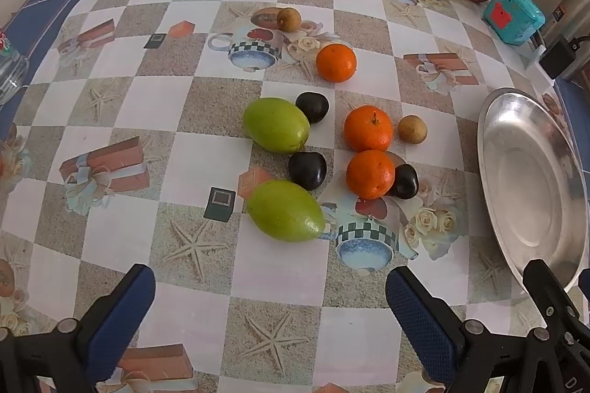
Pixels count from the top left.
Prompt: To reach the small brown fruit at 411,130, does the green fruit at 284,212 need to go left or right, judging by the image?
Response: right

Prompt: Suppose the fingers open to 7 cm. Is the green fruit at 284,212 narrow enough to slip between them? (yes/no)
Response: yes

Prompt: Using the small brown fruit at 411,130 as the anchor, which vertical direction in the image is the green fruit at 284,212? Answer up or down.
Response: down

